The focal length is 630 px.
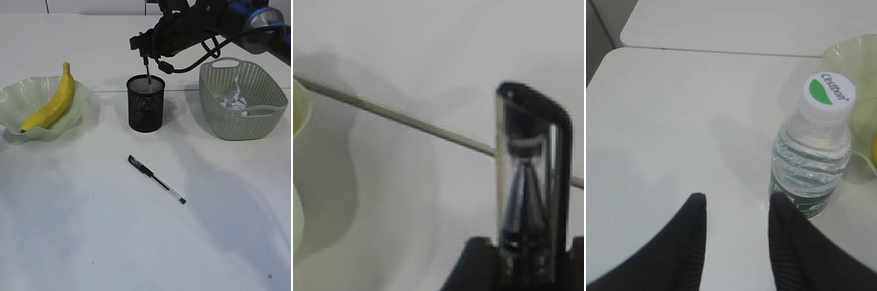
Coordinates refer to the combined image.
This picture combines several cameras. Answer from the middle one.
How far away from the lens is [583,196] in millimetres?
298

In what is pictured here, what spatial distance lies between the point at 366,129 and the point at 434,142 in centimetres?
4.1

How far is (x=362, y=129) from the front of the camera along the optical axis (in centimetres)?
36.1

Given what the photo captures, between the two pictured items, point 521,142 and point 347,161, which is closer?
point 521,142

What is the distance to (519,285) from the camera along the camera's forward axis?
10.9 cm

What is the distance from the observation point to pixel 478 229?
0.306 metres

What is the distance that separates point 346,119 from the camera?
368 mm

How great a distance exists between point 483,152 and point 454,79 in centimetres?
5.3

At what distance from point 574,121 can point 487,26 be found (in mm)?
89

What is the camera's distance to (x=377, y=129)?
1.174 ft

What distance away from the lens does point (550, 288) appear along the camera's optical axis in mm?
110

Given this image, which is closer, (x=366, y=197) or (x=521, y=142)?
(x=521, y=142)

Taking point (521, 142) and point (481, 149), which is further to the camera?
point (481, 149)

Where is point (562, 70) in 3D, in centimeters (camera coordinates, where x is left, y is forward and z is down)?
(-6.8, 34.2, -4.2)

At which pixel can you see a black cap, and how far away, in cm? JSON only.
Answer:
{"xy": [532, 187], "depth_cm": 10.8}

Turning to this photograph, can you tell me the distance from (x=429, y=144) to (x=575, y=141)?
78 millimetres

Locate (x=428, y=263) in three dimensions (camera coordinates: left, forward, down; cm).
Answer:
(0.4, 30.4, 5.6)

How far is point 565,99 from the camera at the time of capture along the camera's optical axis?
13.04 inches
